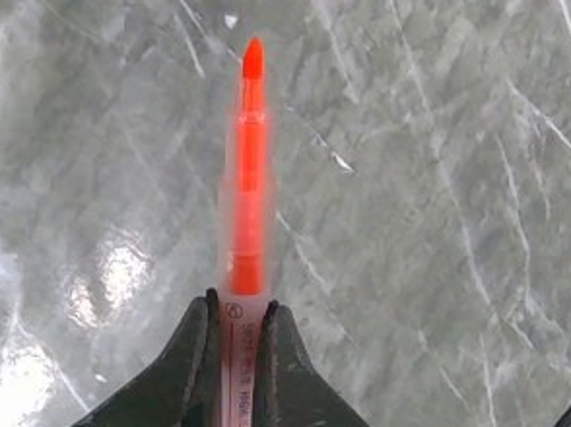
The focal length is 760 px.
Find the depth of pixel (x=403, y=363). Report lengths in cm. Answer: 33.8 cm
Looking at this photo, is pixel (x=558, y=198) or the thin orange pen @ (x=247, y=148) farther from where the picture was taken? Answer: pixel (x=558, y=198)
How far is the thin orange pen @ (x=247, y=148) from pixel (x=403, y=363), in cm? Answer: 23.4 cm
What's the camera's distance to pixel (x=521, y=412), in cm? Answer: 36.9 cm
